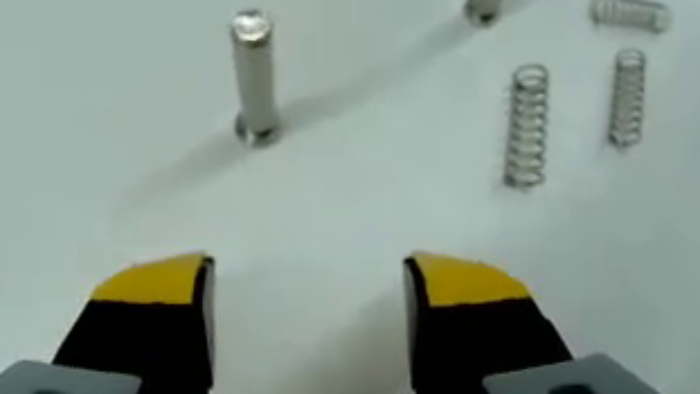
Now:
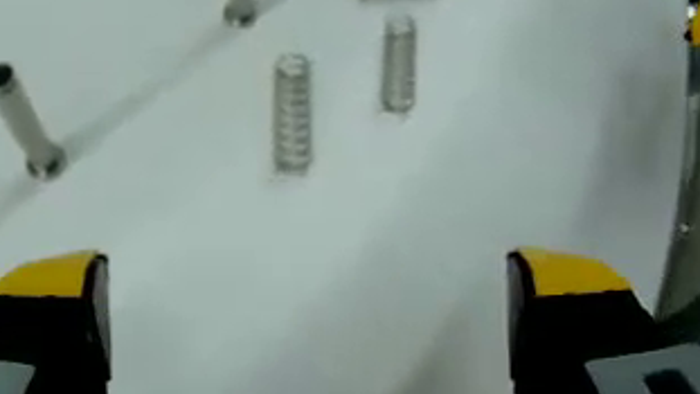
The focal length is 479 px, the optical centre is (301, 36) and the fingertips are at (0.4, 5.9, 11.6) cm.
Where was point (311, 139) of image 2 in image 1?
[544, 157]
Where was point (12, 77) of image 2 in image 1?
[274, 29]
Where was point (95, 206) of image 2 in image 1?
[311, 185]
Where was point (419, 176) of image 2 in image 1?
[632, 216]
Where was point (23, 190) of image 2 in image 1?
[228, 153]
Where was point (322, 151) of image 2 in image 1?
[549, 172]
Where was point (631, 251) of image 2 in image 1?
out of view
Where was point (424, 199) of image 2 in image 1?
[633, 239]
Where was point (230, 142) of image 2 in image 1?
[460, 145]
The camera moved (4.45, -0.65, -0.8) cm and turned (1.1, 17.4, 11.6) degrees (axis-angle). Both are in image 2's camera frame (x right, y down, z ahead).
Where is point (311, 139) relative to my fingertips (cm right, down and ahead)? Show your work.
In image 1: (544, 157)
Lens distortion: too large to triangulate
Estimated depth ≈ 19.9 cm
Right of the camera = (x - centre x) * depth / focal length = (311 - 301) * 19.9 / 479 = 0.4 cm
Down from the camera = (y - centre y) * depth / focal length = (139 - 36) * 19.9 / 479 = 4.3 cm
Offset = (right, down, depth) - fingertips = (0.4, 4.3, 19.9) - (0.4, 5.9, 11.6) = (0.0, -1.6, 8.3) cm
Would closing now pinch that exact spot? no
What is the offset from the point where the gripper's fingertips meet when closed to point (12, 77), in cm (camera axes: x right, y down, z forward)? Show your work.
In image 1: (274, 29)
Lens distortion: too large to triangulate
Estimated depth ≈ 13.0 cm
Right of the camera ≈ -9.0 cm
Down from the camera ≈ 1.3 cm
Offset = (right, down, depth) - fingertips = (-9.0, 1.3, 13.0) - (0.4, 5.9, 11.6) = (-9.4, -4.6, 1.4) cm
Would closing now pinch that exact spot? no
